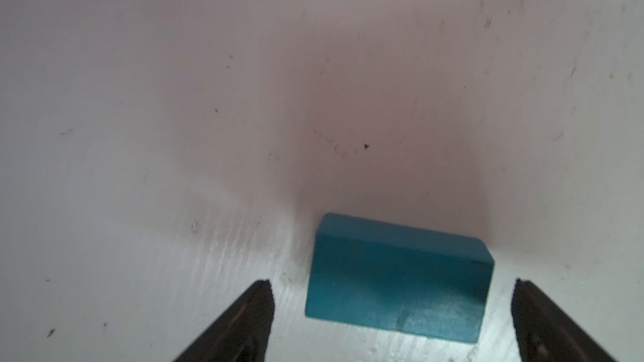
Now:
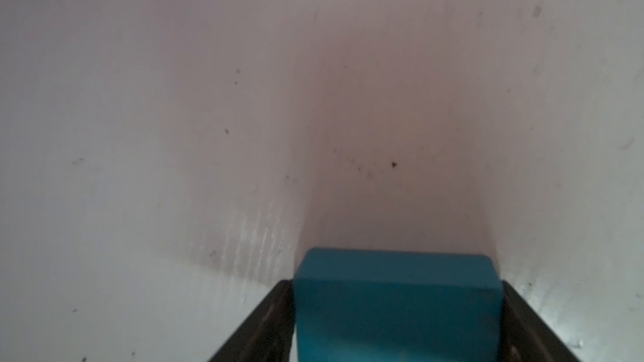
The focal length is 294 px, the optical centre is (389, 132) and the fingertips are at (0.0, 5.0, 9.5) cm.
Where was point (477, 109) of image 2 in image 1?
[438, 102]
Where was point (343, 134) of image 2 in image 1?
[323, 118]
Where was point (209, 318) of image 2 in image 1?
[185, 289]
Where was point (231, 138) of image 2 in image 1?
[220, 118]
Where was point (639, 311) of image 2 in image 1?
[568, 280]
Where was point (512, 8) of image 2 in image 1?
[467, 20]
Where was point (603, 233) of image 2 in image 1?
[540, 211]
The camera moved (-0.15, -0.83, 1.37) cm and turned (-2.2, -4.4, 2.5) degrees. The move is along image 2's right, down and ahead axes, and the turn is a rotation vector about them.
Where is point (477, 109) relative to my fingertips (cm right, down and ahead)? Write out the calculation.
Match in image 1: (438, 102)
Lens distortion: small
Corrected for the turn = (438, 102) rotated by (2.2, 4.4, -2.5) degrees = (460, 87)
Parallax in y = 87 - 109 = -22 px
Pixels from centre = 87 - 132 = -45 px
Depth = (focal length * move down - pixels from centre * move ahead) / parallax = (294 * (-0.83) - (-45) * 1.37) / (-22) = (-244.02 - (-61.65)) / (-22) = -182.37 / (-22) = 8.3 cm
Right of the camera = (x - centre x) * depth / focal length = (477 - 389) * 8.3 / 294 = 2.5 cm
Down from the camera = (y - centre y) * depth / focal length = (109 - 132) * 8.3 / 294 = -0.6 cm
From the fingertips = (right, down, depth) - fingertips = (2.5, -0.6, 8.3) - (0.0, 5.0, 9.5) = (2.5, -5.6, -1.2) cm
Between the fingers? no
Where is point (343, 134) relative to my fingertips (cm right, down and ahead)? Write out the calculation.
Match in image 1: (323, 118)
Lens distortion: small, but non-square pixels can throw off triangulation
Depth by eye ≈ 8.9 cm
Right of the camera = (x - centre x) * depth / focal length = (343 - 389) * 8.9 / 294 = -1.4 cm
Down from the camera = (y - centre y) * depth / focal length = (134 - 132) * 8.9 / 294 = 0.1 cm
From the fingertips = (right, down, depth) - fingertips = (-1.4, 0.1, 8.9) - (0.0, 5.0, 9.5) = (-1.4, -4.9, -0.6) cm
Between the fingers? no
